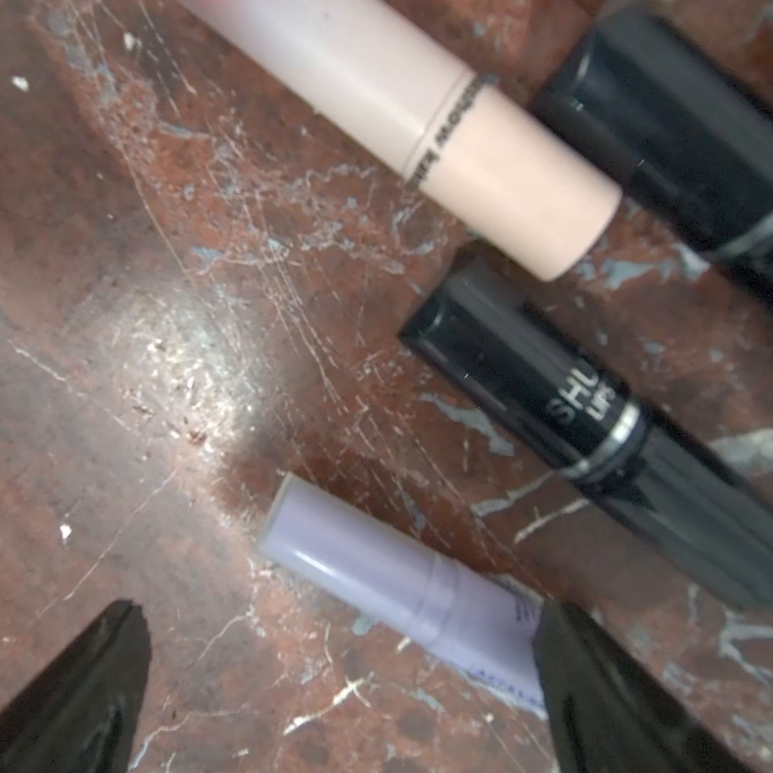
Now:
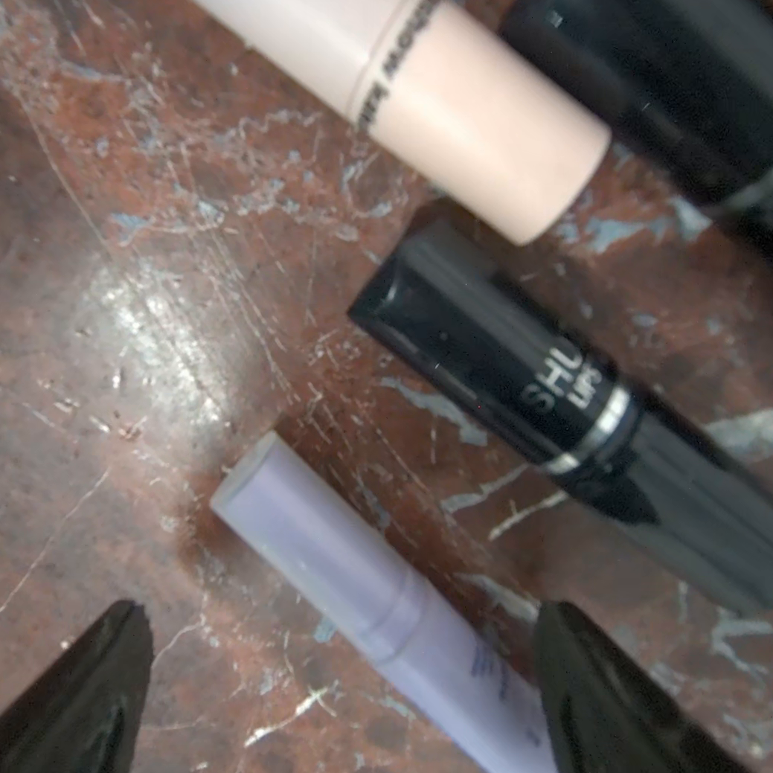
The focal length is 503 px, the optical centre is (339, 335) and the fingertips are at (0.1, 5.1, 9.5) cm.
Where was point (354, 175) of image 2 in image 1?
[402, 219]
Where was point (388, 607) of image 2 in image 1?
[421, 599]
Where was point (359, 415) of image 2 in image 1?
[400, 426]
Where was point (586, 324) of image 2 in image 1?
[602, 350]
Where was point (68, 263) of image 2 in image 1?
[153, 288]
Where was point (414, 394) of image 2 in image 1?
[449, 408]
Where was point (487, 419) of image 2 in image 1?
[516, 428]
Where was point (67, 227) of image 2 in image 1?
[154, 257]
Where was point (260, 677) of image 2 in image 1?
[301, 667]
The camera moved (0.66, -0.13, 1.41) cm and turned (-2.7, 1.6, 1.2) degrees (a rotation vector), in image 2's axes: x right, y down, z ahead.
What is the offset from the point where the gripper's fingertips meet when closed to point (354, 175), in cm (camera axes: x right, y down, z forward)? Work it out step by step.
Same point in image 1: (402, 219)
Lens distortion: small
With the camera's turn undone = (402, 219) rotated by (2.7, -1.6, -1.2) degrees = (386, 193)
Shift in x = 386 − 354 = 32 px
Pixels from centre = 386 − 339 = 47 px
Depth = (focal length × move right − pixels from centre × move ahead) / shift = (503 × 0.66 − 47 × 1.41) / 32 = (331.98 − 66.27) / 32 = 265.71 / 32 = 8.3 cm
Right of the camera ≈ 0.3 cm
Down from the camera ≈ -2.5 cm
Offset = (right, down, depth) − fingertips = (0.3, -2.5, 8.3) − (0.1, 5.1, 9.5) = (0.2, -7.6, -1.2) cm
Would closing now pinch that exact spot? no
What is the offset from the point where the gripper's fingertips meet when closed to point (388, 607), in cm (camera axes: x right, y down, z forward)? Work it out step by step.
Same point in image 1: (421, 599)
Lens distortion: small
With the camera's turn undone = (421, 599) rotated by (2.7, -1.6, -1.2) degrees = (410, 567)
Shift in y = 567 − 607 = -40 px
Pixels from centre = 567 − 335 = 232 px
Depth = (focal length × move down − pixels from centre × move ahead) / shift = (503 × (-0.13) − 232 × 1.41) / (-40) = (-65.39 − 327.12) / (-40) = -392.51 / (-40) = 9.8 cm
Right of the camera ≈ 1.0 cm
Down from the camera ≈ 5.0 cm
Offset = (right, down, depth) − fingertips = (1.0, 5.0, 9.8) − (0.1, 5.1, 9.5) = (0.9, -0.1, 0.3) cm
Would closing now pinch that exact spot? yes
